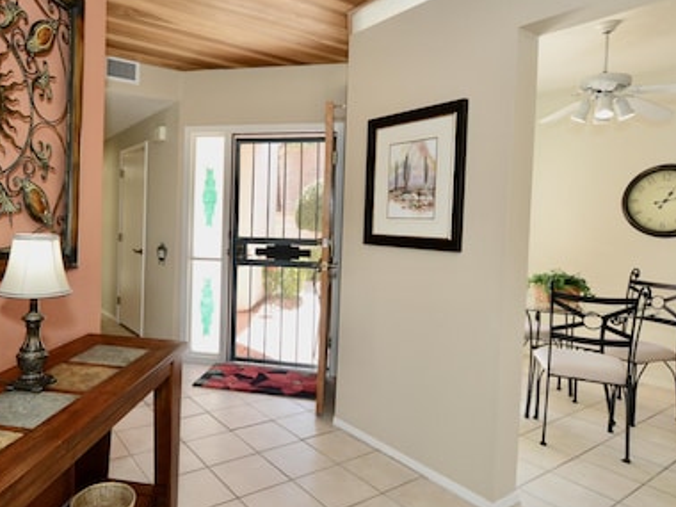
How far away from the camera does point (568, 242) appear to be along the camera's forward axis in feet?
16.0

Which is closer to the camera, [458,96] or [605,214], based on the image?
[458,96]

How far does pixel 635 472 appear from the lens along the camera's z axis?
2.81 m

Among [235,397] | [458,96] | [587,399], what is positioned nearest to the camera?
[458,96]

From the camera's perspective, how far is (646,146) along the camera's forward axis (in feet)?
14.5

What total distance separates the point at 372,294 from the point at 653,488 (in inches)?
65.5

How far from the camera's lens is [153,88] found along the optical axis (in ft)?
12.0

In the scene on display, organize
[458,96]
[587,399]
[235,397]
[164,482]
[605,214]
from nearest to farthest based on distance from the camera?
[164,482], [458,96], [235,397], [587,399], [605,214]

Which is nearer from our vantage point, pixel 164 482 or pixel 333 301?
pixel 164 482

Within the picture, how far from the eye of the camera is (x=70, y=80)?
1.58 metres

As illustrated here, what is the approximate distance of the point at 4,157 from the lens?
127 centimetres

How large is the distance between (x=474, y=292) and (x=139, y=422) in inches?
83.5

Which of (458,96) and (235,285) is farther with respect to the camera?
(235,285)

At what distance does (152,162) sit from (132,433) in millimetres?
2602

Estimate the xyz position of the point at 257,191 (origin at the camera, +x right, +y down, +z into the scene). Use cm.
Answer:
(-75, -56, 393)

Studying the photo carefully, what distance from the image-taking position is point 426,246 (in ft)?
8.05

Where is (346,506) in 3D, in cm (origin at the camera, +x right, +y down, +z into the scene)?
(1, 116, 217)

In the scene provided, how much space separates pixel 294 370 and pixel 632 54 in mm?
3689

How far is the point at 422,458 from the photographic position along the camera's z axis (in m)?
2.52

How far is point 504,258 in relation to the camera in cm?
216

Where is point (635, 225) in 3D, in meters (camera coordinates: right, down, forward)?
(2.49, -0.26, 4.44)

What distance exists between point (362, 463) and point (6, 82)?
2432mm

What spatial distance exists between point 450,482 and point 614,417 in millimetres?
1734
